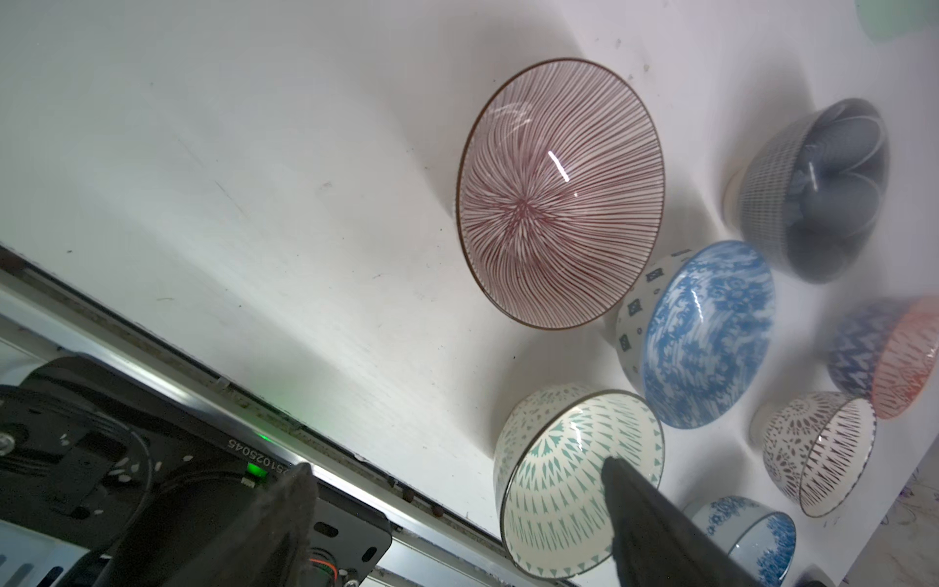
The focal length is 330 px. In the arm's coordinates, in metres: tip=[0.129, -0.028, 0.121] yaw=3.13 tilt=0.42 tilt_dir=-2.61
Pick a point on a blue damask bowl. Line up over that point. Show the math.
Blue damask bowl: at (715, 308)
Spot straight below the gripper: (397, 332)
Error right in the picture ~ 0.234 m
Error up in the picture ~ -0.003 m
Picture right, in the arm's axes = (cos(yaw), sin(yaw)) = (cos(3.13), sin(3.13)) = (-1.000, 0.012)
Picture up, in the arm's axes = (-sin(yaw), cos(yaw)) = (-0.012, -1.000)
Move = error right * picture right + error up * picture up = 0.234 * (-1.000, 0.012) + (-0.003) * (-0.012, -1.000) = (-0.234, 0.006) m
New position = tip + move = (0.129, -0.028) + (-0.234, 0.006) = (-0.105, -0.022) m
Length of the move = sqrt((-0.234)**2 + 0.006**2) = 0.234 m
Lined up before moving (within 0.02 m)? 0.234 >= 0.02, so no
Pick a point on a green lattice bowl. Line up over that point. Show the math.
Green lattice bowl: at (575, 424)
Spot straight below the gripper: (397, 332)
Error right in the picture ~ 0.125 m
Error up in the picture ~ -0.081 m
Picture right, in the arm's axes = (cos(yaw), sin(yaw)) = (cos(3.13), sin(3.13)) = (-1.000, 0.012)
Picture up, in the arm's axes = (-sin(yaw), cos(yaw)) = (-0.012, -1.000)
Move = error right * picture right + error up * picture up = 0.125 * (-1.000, 0.012) + (-0.081) * (-0.012, -1.000) = (-0.124, 0.083) m
New position = tip + move = (0.129, -0.028) + (-0.124, 0.083) = (0.005, 0.055) m
Length of the move = sqrt((-0.124)**2 + 0.083**2) = 0.149 m
Lined up before moving (within 0.02 m)? 0.149 >= 0.02, so no
